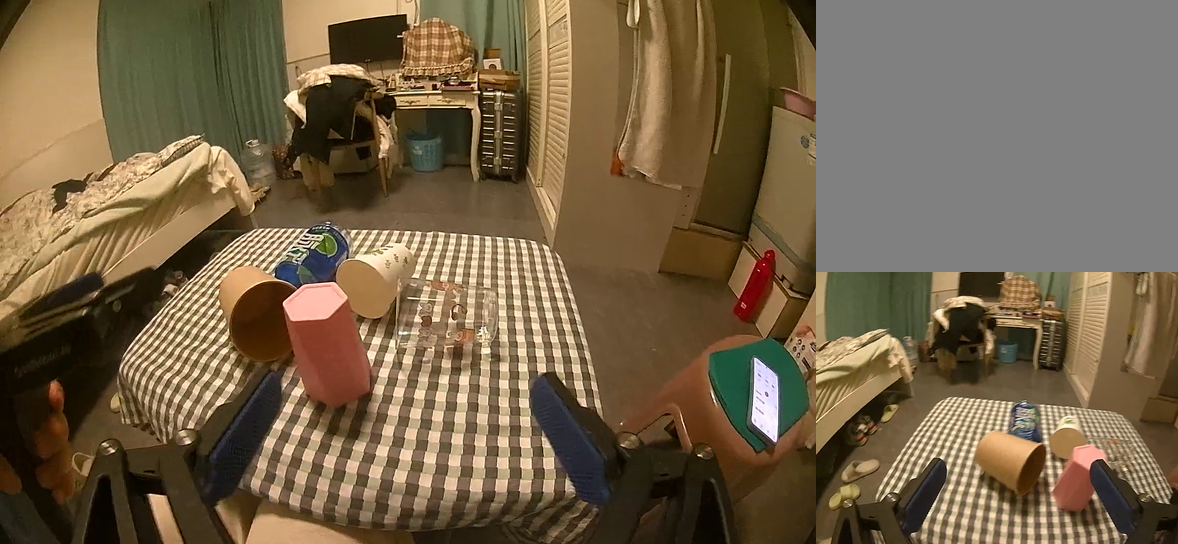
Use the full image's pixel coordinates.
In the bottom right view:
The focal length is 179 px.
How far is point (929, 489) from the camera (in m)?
0.083
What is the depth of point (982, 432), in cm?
39.5
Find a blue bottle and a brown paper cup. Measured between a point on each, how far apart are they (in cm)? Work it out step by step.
Blue bottle: pixel (1024, 421), depth: about 33.3 cm
Brown paper cup: pixel (1011, 460), depth: about 23.2 cm
Difference in the image plane: about 5.1 cm
Depth difference = 33.3 - 23.2 = 10.1 cm
Straight-line distance = sqrt(difference in the image plane^2 + depth difference^2) = sqrt(5.1^2 + 10.1^2) = 11.3 cm
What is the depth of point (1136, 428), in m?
1.336
